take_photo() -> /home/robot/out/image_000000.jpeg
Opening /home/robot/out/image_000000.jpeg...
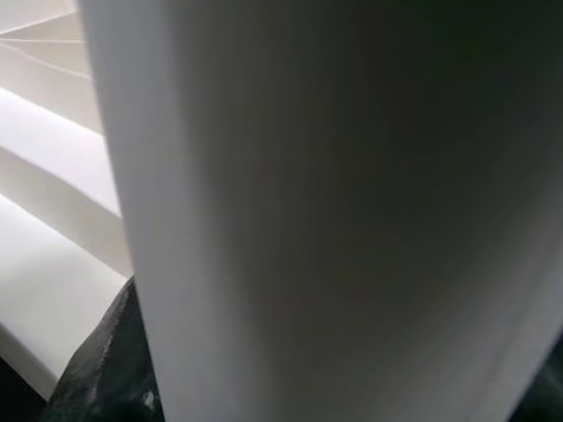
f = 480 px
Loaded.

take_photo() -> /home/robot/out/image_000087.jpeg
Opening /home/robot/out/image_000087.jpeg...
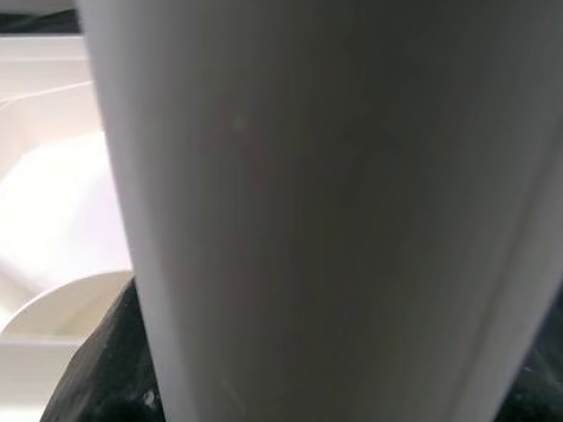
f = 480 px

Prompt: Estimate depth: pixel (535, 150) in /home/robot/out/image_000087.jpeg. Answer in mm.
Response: 56 mm

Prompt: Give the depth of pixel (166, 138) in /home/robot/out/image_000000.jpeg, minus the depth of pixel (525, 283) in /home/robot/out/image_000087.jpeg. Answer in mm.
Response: -24 mm

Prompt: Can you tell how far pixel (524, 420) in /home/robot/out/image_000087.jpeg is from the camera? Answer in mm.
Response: 62 mm

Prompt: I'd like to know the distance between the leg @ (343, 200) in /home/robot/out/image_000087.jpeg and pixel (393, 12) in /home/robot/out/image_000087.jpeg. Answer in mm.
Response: 18 mm

